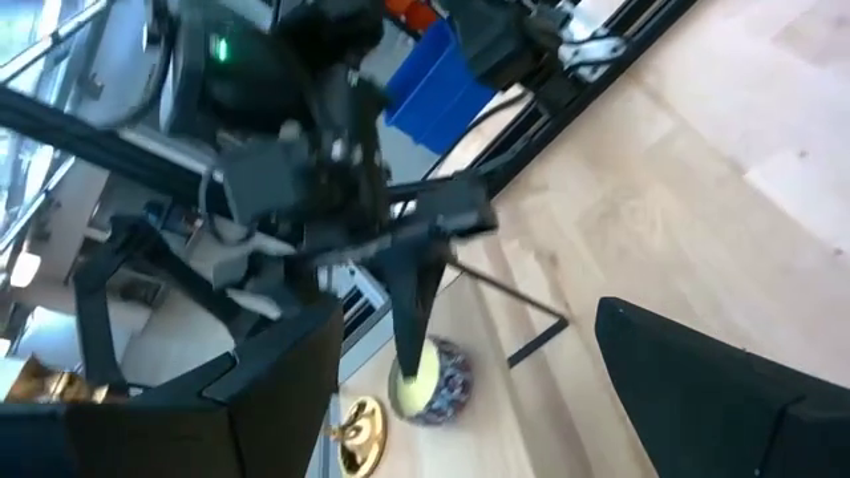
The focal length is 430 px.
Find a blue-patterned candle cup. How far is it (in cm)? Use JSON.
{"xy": [429, 398], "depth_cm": 28.1}
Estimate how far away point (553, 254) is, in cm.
48.2
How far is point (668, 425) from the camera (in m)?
0.079
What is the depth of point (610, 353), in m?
0.099
